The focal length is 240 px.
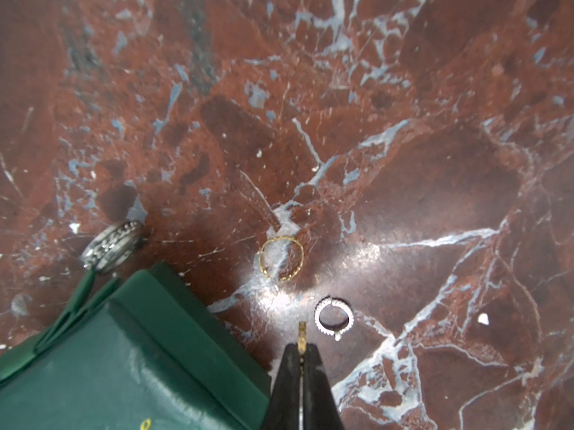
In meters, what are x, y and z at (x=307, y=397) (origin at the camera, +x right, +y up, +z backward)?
(0.006, -0.047, -0.067)

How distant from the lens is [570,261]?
0.114 m

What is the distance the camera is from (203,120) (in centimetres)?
9.7

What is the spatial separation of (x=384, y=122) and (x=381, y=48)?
0.025m

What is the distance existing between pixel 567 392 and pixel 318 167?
198mm

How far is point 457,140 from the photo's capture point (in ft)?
0.324

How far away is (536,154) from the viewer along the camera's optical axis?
0.328 feet

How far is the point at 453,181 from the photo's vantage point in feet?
0.339

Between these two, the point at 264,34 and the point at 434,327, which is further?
the point at 434,327

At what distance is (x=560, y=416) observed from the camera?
0.142m

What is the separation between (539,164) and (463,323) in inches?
3.11

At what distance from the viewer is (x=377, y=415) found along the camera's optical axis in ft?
0.460

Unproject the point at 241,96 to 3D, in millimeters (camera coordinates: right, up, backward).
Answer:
(-17, 42, -94)

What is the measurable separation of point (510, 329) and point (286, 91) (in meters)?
0.161

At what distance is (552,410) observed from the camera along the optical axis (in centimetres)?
14.1

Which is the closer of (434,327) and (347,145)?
(347,145)
